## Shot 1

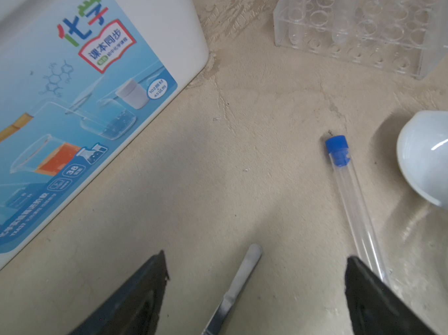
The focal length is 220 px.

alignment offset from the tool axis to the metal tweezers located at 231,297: Left 1 inch; down 3 inches.
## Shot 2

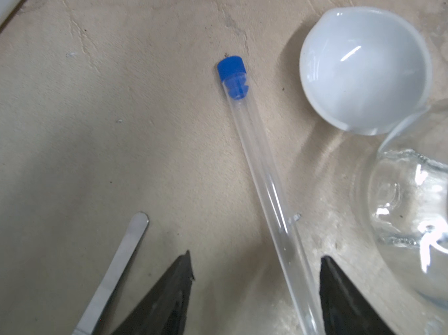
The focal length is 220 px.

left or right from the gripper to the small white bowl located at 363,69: Right.
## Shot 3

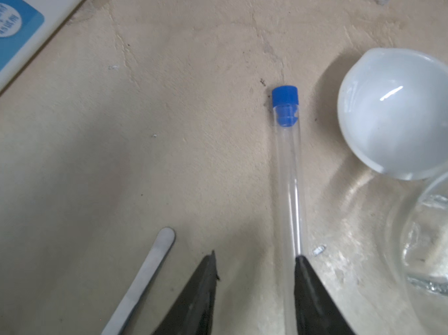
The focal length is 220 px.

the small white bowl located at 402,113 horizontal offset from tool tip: Right 3 inches.
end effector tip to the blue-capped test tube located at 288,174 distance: 2 inches.
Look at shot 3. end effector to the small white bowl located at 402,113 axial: 2 inches.
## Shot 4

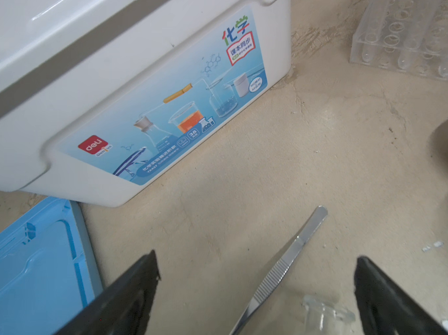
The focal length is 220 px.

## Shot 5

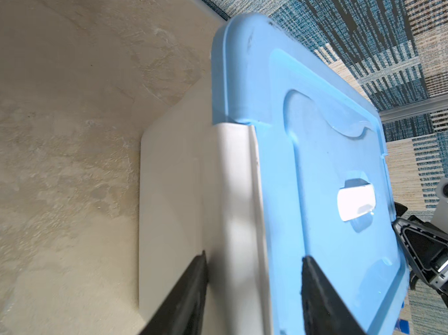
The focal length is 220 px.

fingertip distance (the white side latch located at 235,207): 1 inch.
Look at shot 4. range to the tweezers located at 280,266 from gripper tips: 4 inches.
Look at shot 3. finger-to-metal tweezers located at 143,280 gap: 3 inches.
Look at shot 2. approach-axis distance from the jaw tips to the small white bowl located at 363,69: 3 inches.
